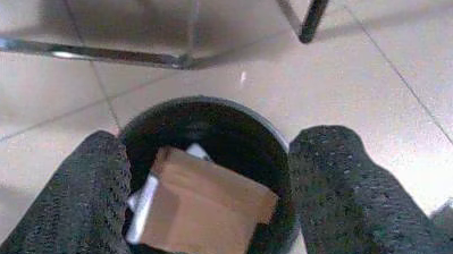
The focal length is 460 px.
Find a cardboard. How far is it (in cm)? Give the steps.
Pixel: (206, 211)
Edge pixels: (187, 252), (222, 166)
Apparent size = √((222 - 187)² + (252 - 166)²) = 93 px
Real size ≈ 13.5 cm
Distance = focal length × real size / apparent size = 460 × 13.5 / 93 = 66.8 cm
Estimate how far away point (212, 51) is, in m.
0.937
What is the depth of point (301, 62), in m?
0.927
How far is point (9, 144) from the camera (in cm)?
85.8
